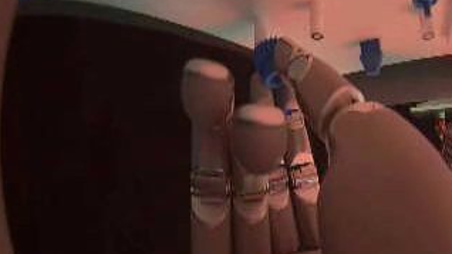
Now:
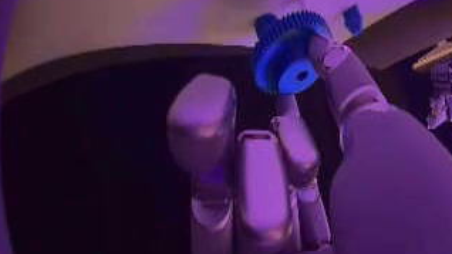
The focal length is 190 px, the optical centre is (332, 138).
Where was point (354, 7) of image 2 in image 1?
[376, 42]
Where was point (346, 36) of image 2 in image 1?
[353, 68]
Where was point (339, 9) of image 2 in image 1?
[356, 36]
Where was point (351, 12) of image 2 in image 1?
[370, 45]
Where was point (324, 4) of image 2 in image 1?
[340, 25]
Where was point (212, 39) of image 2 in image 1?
[187, 22]
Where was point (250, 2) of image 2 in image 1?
out of view
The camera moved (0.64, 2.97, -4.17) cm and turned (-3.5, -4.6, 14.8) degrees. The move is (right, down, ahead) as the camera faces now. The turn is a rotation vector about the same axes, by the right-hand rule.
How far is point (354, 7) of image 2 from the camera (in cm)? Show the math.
Match in image 1: (376, 42)
Lens distortion: too large to triangulate
Depth by eye ~ 19.2 cm
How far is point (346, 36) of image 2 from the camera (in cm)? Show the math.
Match in image 1: (353, 68)
Lens distortion: too large to triangulate
Depth by eye ~ 26.6 cm
